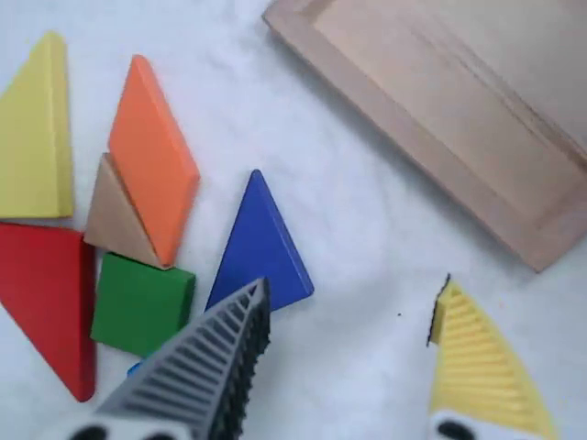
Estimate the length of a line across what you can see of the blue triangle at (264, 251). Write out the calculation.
True size ≈ 2.8 cm
Opposite edges: (229, 239), (304, 265)
Size in the image = √((304 − 229)² + (265 − 239)²) = 79 px
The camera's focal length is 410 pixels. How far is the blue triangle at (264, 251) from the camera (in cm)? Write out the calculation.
Depth = focal length × true size / size in the image = 410 × 2.8 / 79 = 14.5 cm
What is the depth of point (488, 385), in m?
0.09
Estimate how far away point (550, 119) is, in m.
0.13
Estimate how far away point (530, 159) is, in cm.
12.7
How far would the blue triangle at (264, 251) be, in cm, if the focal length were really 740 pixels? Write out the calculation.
Depth = focal length × true size / size in the image = 740 × 2.8 / 79 = 26.2 cm
